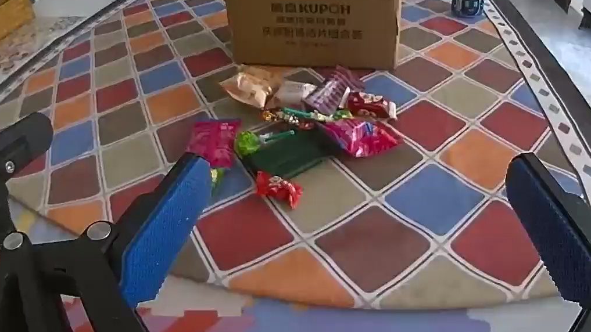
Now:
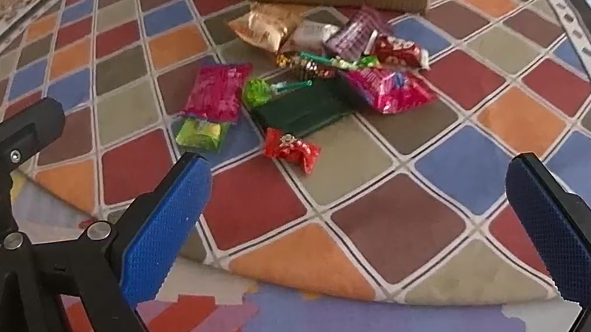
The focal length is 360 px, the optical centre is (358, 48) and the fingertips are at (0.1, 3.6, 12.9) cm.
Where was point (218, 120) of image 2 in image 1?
[214, 166]
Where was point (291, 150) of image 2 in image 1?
[279, 189]
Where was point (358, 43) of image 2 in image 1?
[334, 98]
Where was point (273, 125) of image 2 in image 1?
[262, 168]
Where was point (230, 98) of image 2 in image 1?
[224, 147]
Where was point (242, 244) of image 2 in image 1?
[239, 265]
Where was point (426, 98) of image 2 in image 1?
[393, 143]
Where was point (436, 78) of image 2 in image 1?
[403, 125]
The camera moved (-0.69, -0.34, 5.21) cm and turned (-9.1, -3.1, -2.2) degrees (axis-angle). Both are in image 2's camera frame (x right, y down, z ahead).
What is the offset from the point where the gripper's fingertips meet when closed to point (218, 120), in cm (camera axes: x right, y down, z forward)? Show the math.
Match in image 1: (214, 166)
Lens distortion: too large to triangulate
Depth by eye ≈ 27.6 cm
Right of the camera ≈ -11.6 cm
Down from the camera ≈ 5.9 cm
Offset = (right, down, depth) − fingertips = (-11.6, 5.9, 27.6) − (0.1, 3.6, 12.9) = (-11.7, 2.3, 14.7) cm
If I closed now, would that point be between the fingertips? no
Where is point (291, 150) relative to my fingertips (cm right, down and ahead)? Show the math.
Match in image 1: (279, 189)
Lens distortion: too large to triangulate
Depth by eye ≈ 24.3 cm
Right of the camera ≈ -4.7 cm
Down from the camera ≈ 7.2 cm
Offset = (right, down, depth) − fingertips = (-4.7, 7.2, 24.3) − (0.1, 3.6, 12.9) = (-4.8, 3.6, 11.4) cm
If I closed now, would that point be between the fingertips? no
